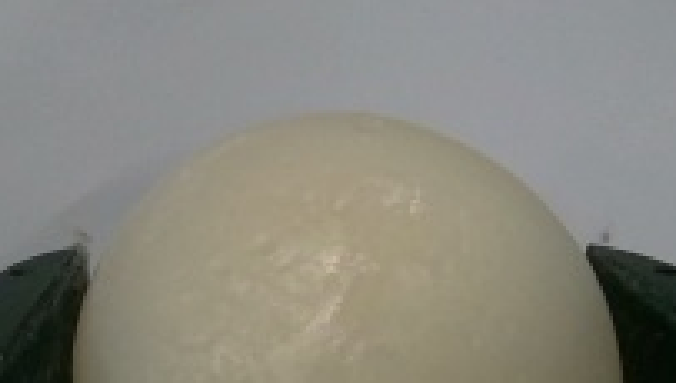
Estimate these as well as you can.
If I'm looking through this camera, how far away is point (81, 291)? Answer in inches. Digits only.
3.4

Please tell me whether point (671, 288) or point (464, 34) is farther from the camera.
point (464, 34)

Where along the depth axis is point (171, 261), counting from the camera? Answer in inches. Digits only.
3.1

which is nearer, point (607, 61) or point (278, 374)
point (278, 374)

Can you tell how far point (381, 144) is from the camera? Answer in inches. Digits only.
3.4

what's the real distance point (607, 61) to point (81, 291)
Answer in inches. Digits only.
4.5

